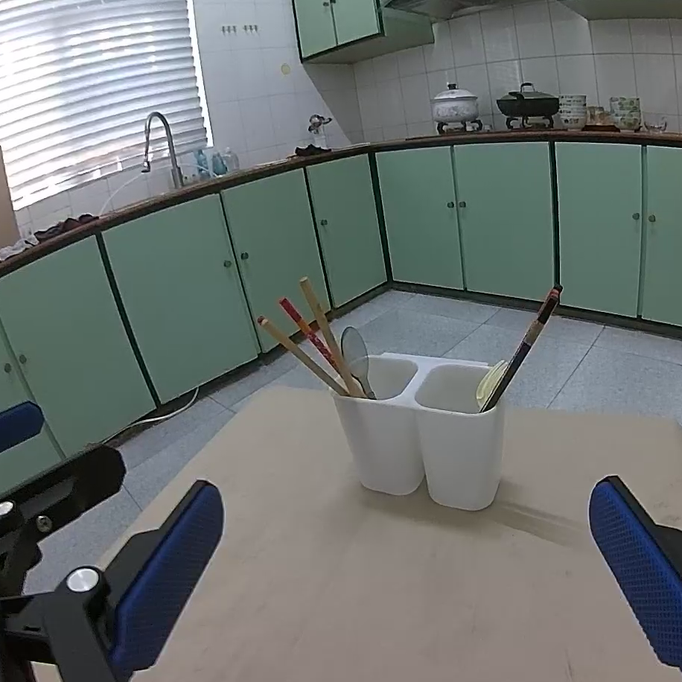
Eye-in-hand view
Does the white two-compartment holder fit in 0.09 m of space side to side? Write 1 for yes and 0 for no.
0
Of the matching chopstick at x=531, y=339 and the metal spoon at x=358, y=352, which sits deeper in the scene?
metal spoon
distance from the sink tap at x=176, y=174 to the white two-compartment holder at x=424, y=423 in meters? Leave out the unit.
1.943
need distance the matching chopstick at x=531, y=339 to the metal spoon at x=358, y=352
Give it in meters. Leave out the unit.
0.181
